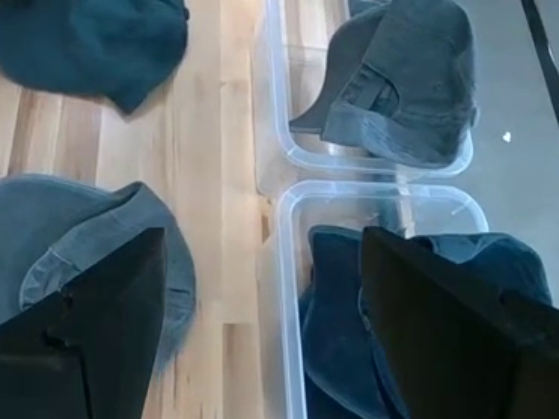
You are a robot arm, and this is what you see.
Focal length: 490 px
Q: How far from the camera would you say the cloth located at (348, 379) is? [millimeters] Roughly is fine. Return JSON.
A: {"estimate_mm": 422}
Q: How far from the camera would you say the grey hat located at (403, 110) is? [millimeters] Roughly is fine. Return JSON.
A: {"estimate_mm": 493}
Q: For alignment with the cloth located at (348, 379), what lateral step should the arm take? [millimeters] Roughly is fine. Return JSON. Count right as positive.
A: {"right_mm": 95}
Q: I need to line up with the grey hat located at (403, 110). How far sideways? [millimeters] Roughly is fine. Return JSON. Count right as positive.
A: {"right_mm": 167}
